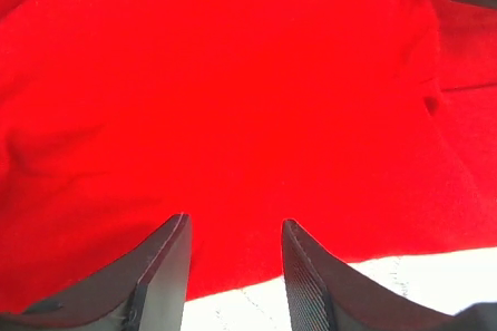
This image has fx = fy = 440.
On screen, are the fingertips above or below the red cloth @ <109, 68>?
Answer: Below
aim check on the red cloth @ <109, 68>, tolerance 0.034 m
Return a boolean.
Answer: False
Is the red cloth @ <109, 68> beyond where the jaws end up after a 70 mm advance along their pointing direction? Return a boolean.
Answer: False
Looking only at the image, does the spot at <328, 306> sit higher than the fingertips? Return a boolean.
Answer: False
